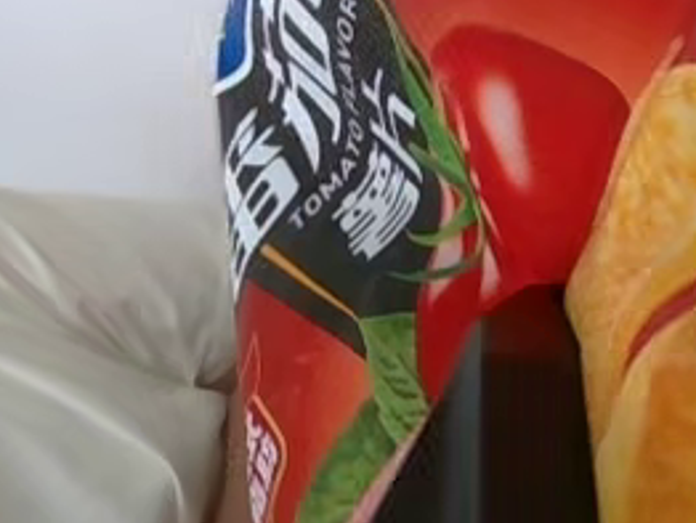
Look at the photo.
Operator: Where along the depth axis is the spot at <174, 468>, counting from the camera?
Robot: 642 mm.
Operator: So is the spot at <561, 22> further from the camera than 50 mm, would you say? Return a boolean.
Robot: True
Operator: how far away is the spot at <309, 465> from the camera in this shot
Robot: 131 mm.
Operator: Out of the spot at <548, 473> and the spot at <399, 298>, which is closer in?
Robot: The spot at <548, 473>.
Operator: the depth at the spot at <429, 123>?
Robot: 111 mm.
